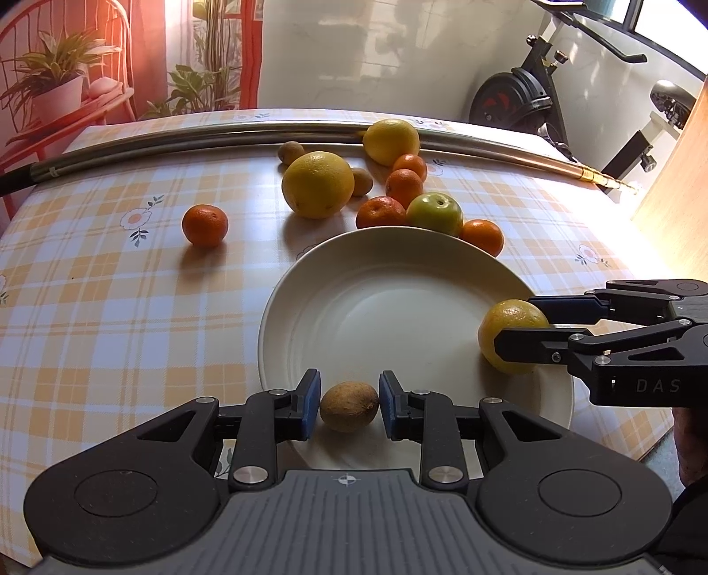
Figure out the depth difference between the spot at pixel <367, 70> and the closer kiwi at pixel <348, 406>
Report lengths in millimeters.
Around 1060 millimeters, I think.

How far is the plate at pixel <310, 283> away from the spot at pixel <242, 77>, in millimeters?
Around 1074 millimeters.

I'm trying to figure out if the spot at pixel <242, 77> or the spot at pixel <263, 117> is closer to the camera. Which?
Closer: the spot at pixel <263, 117>

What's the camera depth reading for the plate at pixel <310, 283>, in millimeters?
It's roughly 207 millimeters from the lens.

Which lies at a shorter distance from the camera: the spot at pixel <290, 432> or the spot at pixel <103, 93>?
The spot at pixel <290, 432> is closest.

